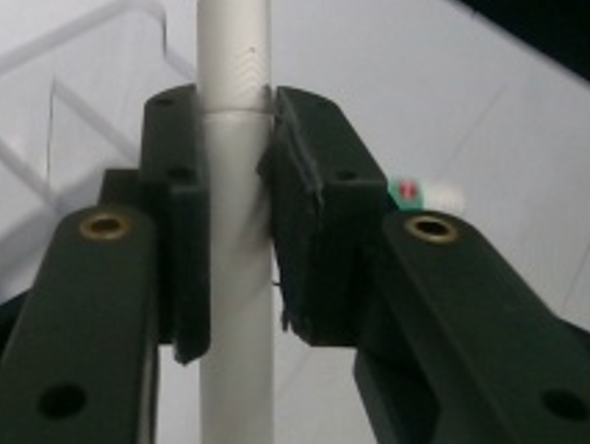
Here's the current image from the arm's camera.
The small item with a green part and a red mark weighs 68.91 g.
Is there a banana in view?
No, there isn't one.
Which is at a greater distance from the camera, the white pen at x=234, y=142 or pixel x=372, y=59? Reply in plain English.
Comparing how far the white pen at x=234, y=142 and pixel x=372, y=59 are from the camera, the farther is pixel x=372, y=59.
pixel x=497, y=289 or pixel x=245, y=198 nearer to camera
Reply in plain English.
In the depth comparison of pixel x=497, y=289 and pixel x=245, y=198, the closer one is pixel x=497, y=289.
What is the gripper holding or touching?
A white cylindrical object, like a pen
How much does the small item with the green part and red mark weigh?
68.91 g
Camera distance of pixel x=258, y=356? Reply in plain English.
Along the camera's viewing axis, pixel x=258, y=356 is 9.8 cm out.
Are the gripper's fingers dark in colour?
Yes, the gripper's fingers are very dark, almost black.
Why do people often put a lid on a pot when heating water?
A lid keeps the heat in, so the water boils sooner.
